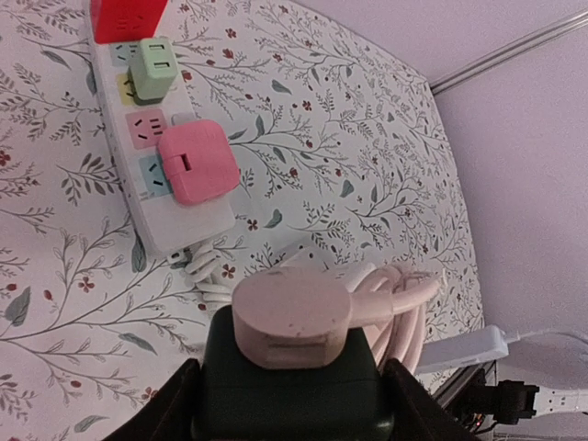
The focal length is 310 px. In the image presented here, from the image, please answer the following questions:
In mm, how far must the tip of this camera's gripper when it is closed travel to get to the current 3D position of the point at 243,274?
205

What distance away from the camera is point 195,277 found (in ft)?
0.784

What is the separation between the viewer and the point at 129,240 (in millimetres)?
234

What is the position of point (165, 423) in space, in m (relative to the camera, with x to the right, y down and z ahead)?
(-0.031, 0.050, 0.061)

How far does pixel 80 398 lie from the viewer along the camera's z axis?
175mm

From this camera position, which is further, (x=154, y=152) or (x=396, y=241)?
(x=396, y=241)

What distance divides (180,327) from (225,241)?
90mm

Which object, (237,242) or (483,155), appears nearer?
(237,242)

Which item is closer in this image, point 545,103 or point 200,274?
point 200,274

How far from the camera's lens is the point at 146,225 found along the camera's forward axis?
21.8cm

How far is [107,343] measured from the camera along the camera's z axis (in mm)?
203

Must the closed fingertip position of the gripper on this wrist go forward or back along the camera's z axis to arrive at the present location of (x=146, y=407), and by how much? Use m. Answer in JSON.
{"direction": "back", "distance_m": 0.030}

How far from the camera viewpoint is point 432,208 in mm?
565

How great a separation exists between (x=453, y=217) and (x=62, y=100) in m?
0.700

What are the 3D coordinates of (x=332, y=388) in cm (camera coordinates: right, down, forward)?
(1.1, 4.7, 7.6)

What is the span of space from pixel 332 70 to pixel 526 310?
707 millimetres

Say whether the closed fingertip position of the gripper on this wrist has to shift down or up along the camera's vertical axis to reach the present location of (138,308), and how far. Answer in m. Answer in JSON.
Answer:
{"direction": "down", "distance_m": 0.021}

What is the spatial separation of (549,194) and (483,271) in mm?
261

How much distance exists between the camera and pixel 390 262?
0.439 meters

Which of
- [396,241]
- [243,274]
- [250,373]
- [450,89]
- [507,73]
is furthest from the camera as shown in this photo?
[450,89]

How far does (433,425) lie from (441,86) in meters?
0.918

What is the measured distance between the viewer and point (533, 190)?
59.9cm

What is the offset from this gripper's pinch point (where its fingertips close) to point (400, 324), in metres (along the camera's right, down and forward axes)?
(0.045, -0.007, 0.028)

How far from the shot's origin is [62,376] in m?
0.172

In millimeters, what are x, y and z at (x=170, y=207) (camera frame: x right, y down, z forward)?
(-94, -7, 232)

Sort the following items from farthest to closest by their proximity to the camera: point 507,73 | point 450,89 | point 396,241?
point 450,89 → point 507,73 → point 396,241

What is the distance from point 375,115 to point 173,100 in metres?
0.368
